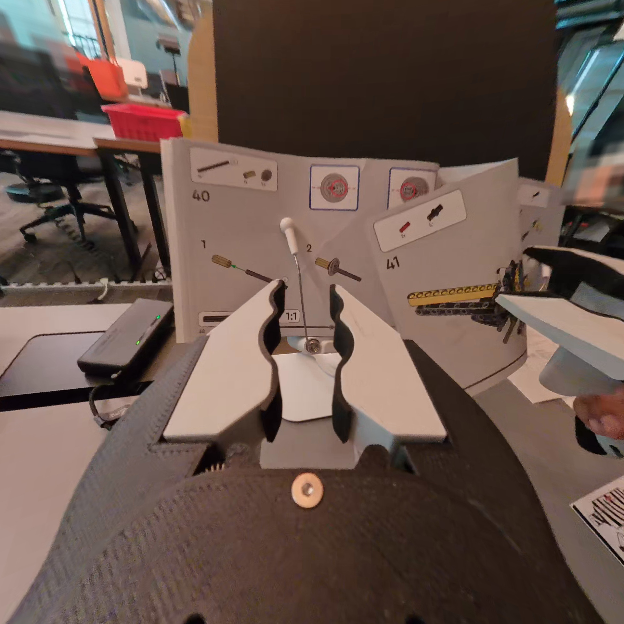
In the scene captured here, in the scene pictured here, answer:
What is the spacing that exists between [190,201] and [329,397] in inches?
10.21

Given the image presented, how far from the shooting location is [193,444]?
0.06 metres

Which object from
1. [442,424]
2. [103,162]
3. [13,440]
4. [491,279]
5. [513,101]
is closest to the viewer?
[442,424]

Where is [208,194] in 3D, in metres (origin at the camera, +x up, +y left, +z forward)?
(0.076, 0.067, 0.169)

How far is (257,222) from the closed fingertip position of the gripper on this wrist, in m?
0.07

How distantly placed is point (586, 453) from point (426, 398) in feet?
1.37

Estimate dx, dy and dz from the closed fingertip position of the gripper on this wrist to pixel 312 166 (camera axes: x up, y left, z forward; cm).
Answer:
(8.7, 0.0, 3.0)

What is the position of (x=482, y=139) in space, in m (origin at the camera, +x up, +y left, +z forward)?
(0.142, -0.140, 0.216)

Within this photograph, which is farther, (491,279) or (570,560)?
(570,560)

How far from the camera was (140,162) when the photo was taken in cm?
121.0

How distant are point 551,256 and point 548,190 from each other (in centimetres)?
11.3

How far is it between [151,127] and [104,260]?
40.03 inches

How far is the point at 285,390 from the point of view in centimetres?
32.7

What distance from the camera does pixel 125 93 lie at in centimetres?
277.5

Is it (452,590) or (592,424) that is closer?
(452,590)

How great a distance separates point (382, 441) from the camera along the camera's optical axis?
65mm

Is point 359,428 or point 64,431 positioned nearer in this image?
point 359,428

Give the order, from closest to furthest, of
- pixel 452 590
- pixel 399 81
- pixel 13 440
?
pixel 452 590
pixel 399 81
pixel 13 440

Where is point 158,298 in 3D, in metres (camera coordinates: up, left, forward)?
(0.076, 0.881, 1.506)

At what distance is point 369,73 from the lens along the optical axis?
7.28 inches

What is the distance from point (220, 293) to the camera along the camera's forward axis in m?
0.18

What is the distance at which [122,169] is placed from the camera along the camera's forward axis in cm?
321.9

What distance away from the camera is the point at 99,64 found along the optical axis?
8.146 ft

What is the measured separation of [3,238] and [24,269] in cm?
51.7

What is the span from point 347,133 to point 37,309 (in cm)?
48.1

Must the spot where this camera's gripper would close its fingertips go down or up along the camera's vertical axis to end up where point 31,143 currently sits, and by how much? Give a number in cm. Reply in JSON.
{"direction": "up", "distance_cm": 64.0}

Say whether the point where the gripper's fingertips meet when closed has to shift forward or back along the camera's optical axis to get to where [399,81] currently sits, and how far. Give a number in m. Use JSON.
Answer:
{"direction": "forward", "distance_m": 0.038}
